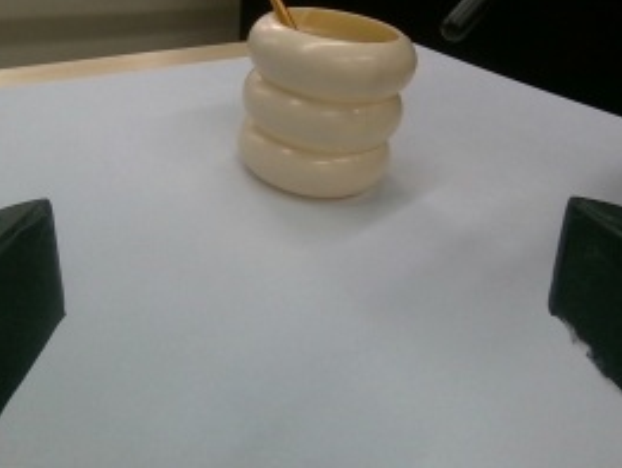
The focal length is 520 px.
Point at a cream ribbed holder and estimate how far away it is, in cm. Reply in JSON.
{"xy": [333, 72], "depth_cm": 27.8}
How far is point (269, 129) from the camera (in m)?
0.31
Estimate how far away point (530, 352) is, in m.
0.23
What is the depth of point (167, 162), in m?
0.34
